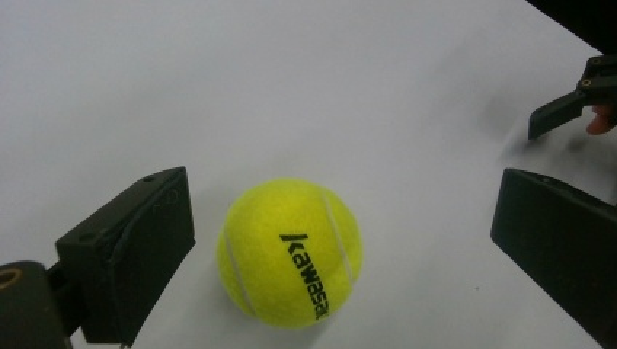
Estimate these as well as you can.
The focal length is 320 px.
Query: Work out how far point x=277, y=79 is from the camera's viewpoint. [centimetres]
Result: Approximately 23.4 centimetres.
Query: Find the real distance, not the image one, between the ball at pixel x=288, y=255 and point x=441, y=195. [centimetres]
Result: Approximately 14.9 centimetres.
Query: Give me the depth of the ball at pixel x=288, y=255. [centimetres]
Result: Approximately 11.6 centimetres.
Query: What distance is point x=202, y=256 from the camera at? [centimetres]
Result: Approximately 16.8 centimetres.
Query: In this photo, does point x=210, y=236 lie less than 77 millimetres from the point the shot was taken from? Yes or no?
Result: No.
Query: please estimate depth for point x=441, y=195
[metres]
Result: Approximately 0.223 metres.
